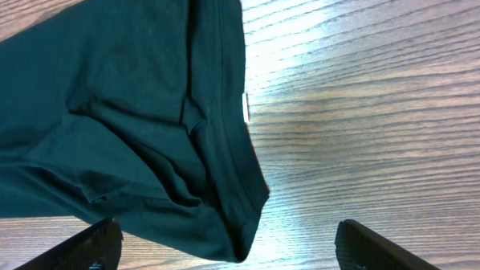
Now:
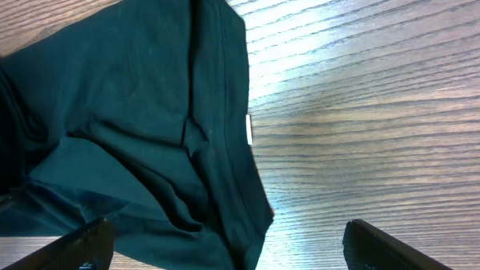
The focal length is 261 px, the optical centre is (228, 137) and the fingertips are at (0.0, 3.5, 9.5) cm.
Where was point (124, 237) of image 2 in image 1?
[125, 214]
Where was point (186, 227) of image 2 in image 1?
[185, 203]
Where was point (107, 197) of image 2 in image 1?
[107, 176]
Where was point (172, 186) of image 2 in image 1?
[171, 163]
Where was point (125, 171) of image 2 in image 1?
[127, 149]
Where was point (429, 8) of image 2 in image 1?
out of view
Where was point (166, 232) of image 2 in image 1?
[165, 209]
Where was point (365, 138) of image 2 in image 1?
[358, 114]
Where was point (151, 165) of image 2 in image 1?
[151, 143]
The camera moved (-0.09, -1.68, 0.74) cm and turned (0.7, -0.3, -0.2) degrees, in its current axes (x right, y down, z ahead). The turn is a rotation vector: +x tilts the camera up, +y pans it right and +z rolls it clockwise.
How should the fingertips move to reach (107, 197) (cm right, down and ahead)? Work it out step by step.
Match in image 1: (107, 176)
Lens distortion: small
Without the rotation = (107, 176) rotated by (-0.7, 0.3, 0.2) degrees = (108, 179)
Shift in y = 179 - 197 = -18 px
Pixels from centre = 179 - 137 = 42 px
Depth = (focal length · move down - pixels from centre · move ahead) / shift = (261 · (-1.68) - 42 · 0.74) / (-18) = (-438.48 - 31.08) / (-18) = -469.56 / (-18) = 26.1 cm
Right of the camera = (x - centre x) · depth / focal length = (107 - 228) · 26.1 / 261 = -12.1 cm
Down from the camera = (y - centre y) · depth / focal length = (197 - 137) · 26.1 / 261 = 6.0 cm
From the fingertips = (right, down, depth) - fingertips = (-12.1, 6.0, 26.1) - (0.0, 3.5, 9.5) = (-12.1, 2.5, 16.6) cm
Would the fingertips close on that exact spot? no
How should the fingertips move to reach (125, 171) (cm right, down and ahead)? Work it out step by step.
Match in image 1: (127, 149)
Lens distortion: small
Without the rotation = (127, 149) rotated by (-0.7, 0.3, 0.2) degrees = (128, 152)
Shift in y = 152 - 171 = -19 px
Pixels from centre = 152 - 137 = 15 px
Depth = (focal length · move down - pixels from centre · move ahead) / shift = (261 · (-1.68) - 15 · 0.74) / (-19) = (-438.48 - 11.1) / (-19) = -449.58 / (-19) = 23.7 cm
Right of the camera = (x - centre x) · depth / focal length = (125 - 228) · 23.7 / 261 = -9.4 cm
Down from the camera = (y - centre y) · depth / focal length = (171 - 137) · 23.7 / 261 = 3.1 cm
From the fingertips = (right, down, depth) - fingertips = (-9.4, 3.1, 23.7) - (0.0, 3.5, 9.5) = (-9.4, -0.4, 14.2) cm
Would the fingertips close on that exact spot? no
